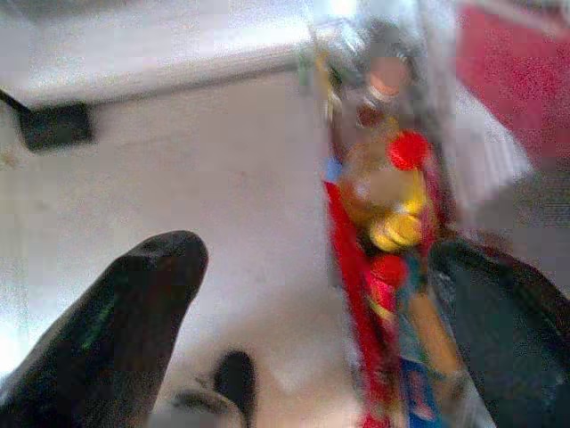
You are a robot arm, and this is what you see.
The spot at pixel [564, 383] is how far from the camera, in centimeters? 5.6
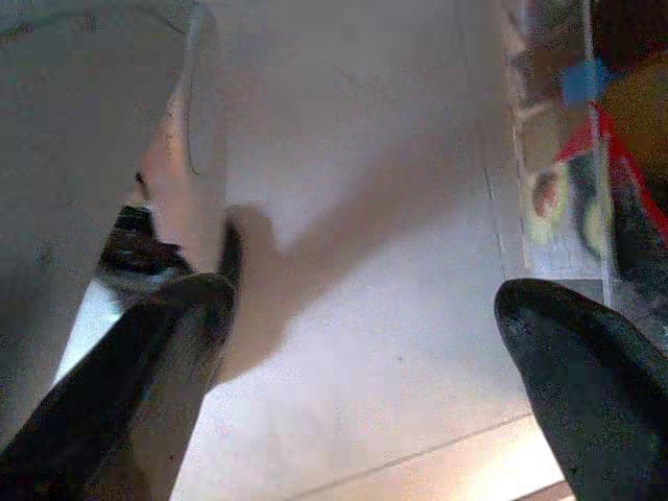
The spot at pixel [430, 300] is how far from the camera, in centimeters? 48.5
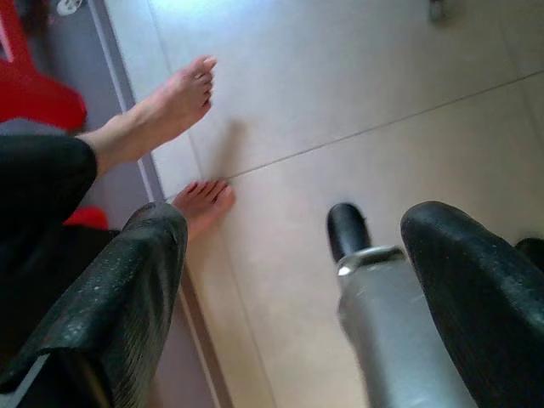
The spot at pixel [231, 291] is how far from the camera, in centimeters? 64.2
